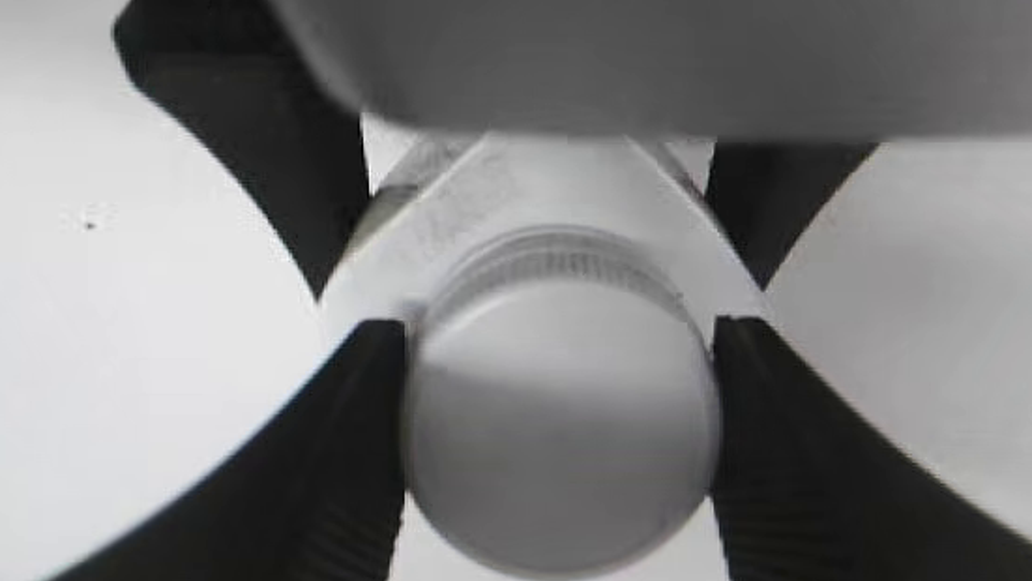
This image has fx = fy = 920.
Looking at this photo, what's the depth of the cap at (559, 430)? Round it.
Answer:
It's about 4 in away.
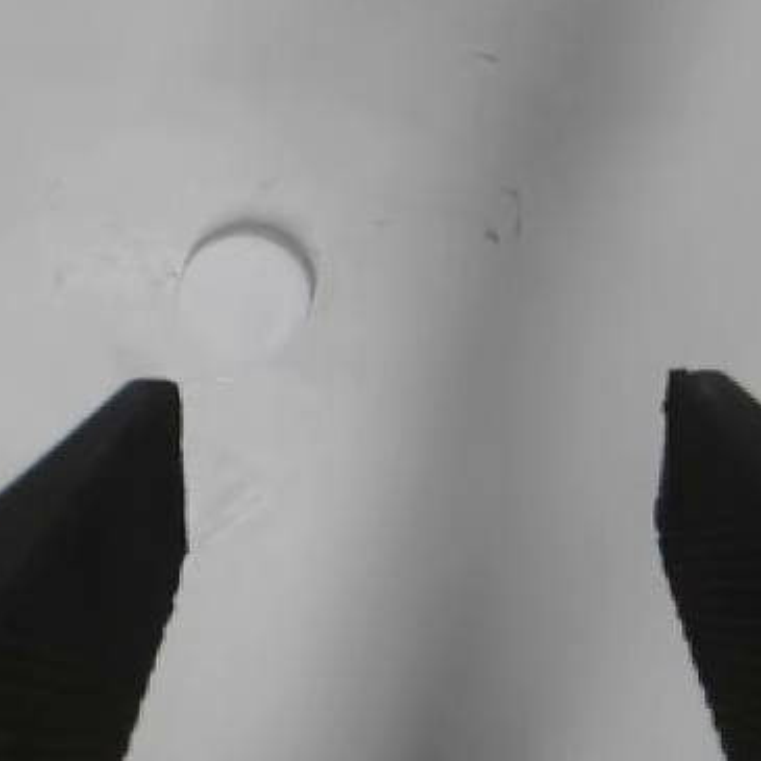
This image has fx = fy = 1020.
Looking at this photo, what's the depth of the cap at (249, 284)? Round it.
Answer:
It's about 12 in away.
